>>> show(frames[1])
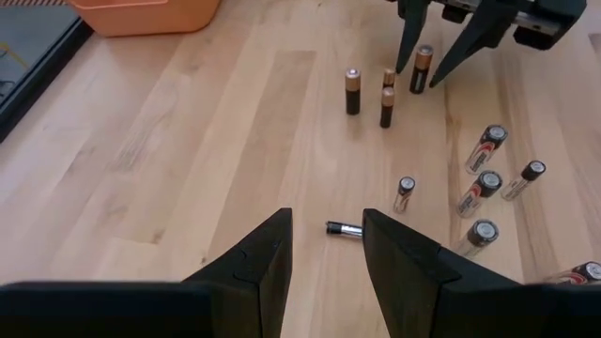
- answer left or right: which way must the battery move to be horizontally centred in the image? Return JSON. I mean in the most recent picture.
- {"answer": "left"}
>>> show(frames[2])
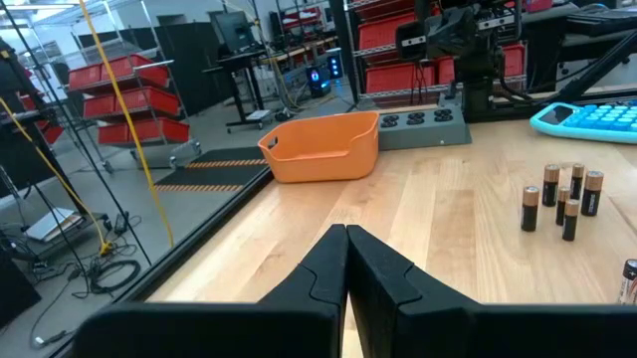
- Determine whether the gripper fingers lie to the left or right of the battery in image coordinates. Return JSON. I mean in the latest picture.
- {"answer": "left"}
